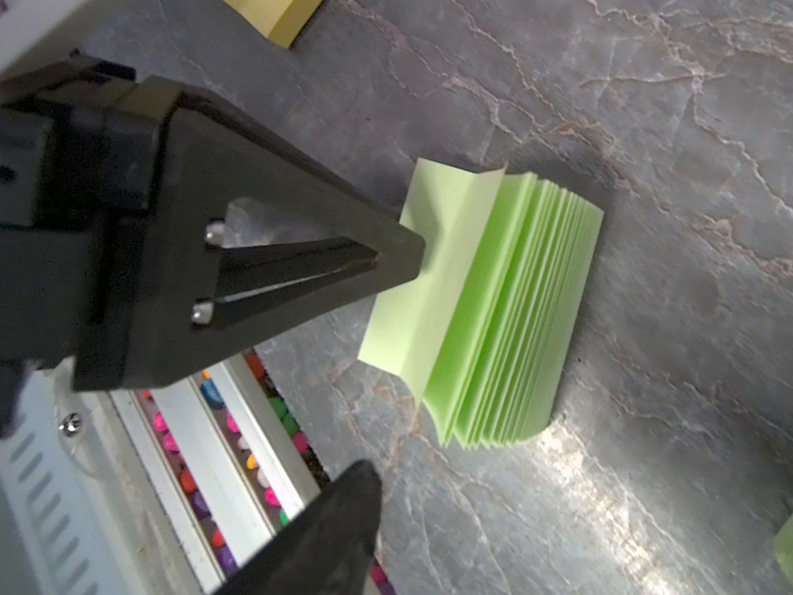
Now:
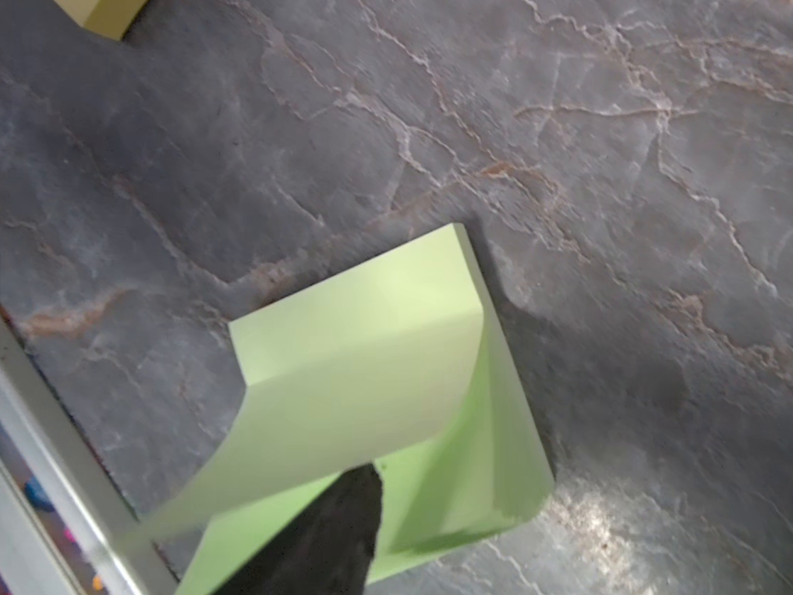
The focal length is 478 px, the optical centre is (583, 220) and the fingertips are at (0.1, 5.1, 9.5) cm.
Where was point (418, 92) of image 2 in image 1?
[506, 73]
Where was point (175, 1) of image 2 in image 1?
[328, 19]
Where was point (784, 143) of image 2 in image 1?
out of view
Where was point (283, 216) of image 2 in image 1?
[402, 171]
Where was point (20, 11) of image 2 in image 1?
[219, 34]
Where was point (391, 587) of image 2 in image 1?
[478, 459]
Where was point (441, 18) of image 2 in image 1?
[523, 18]
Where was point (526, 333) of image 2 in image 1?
[588, 254]
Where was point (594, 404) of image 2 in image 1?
[643, 309]
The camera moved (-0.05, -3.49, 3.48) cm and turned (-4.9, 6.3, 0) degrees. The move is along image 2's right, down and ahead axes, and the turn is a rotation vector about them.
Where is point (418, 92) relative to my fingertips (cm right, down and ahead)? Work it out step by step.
Match in image 1: (506, 73)
Lens distortion: small
Corrected for the turn = (506, 73) rotated by (4.9, -6.3, 0) degrees = (448, 23)
Parallax in y = 23 − 92 = -69 px
Pixels from centre = 23 − 220 = -197 px
Depth = (focal length × move down − pixels from centre × move ahead) / parallax = (478 × (-3.49) − (-197) × 3.48) / (-69) = (-1668.22 − (-685.56)) / (-69) = -982.66 / (-69) = 14.2 cm
Right of the camera ≈ -4.9 cm
Down from the camera ≈ -3.6 cm
From the fingertips = (right, down, depth) − fingertips = (-4.9, -3.6, 14.2) − (0.1, 5.1, 9.5) = (-5.0, -8.7, 4.7) cm
Between the fingers? no
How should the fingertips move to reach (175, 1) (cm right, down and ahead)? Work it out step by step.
Match in image 1: (328, 19)
Lens distortion: small
Corrected for the turn = (328, 19) rotated by (4.9, -6.3, 0) degrees = (243, -48)
Parallax in x = 243 − 175 = 68 px
Pixels from centre = 243 − 583 = -340 px
Depth = (focal length × move right − pixels from centre × move ahead) / parallax = (478 × (-0.05) − (-340) × 3.48) / 68 = (-23.9 − (-1183.2)) / 68 = 1159.3 / 68 = 17.0 cm
Right of the camera ≈ -14.6 cm
Down from the camera ≈ -7.3 cm
From the fingertips = (right, down, depth) − fingertips = (-14.6, -7.3, 17.0) − (0.1, 5.1, 9.5) = (-14.7, -12.4, 7.5) cm
Between the fingers? no
